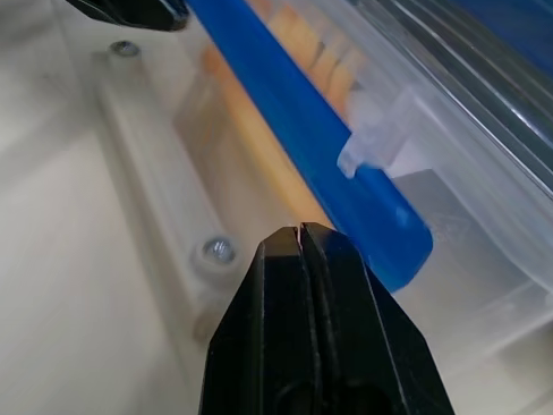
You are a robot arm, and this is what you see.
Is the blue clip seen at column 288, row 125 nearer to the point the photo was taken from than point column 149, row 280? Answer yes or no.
yes

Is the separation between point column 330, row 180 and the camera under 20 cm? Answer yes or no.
yes

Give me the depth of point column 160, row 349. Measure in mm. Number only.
147

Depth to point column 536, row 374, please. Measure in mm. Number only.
170

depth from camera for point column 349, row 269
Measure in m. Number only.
0.073

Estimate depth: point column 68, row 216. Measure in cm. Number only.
17.3

